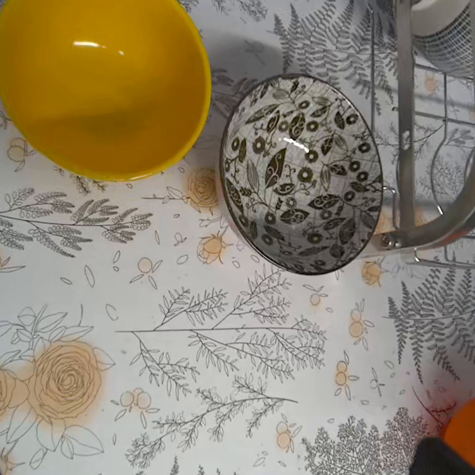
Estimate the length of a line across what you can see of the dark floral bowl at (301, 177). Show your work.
Actual size: about 10.7 cm
Edges: (220, 174), (380, 174)
Size in pixels = 380 - 220 = 160 px
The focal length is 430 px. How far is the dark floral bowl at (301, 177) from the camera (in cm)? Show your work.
Distance = focal length * actual size / size in pixels = 430 * 10.7 / 160 = 28.8 cm
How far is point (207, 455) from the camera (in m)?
0.274
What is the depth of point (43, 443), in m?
0.239
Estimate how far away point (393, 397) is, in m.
0.336
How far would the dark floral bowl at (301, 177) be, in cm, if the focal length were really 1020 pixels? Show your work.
Distance = focal length * actual size / size in pixels = 1020 * 10.7 / 160 = 68.2 cm
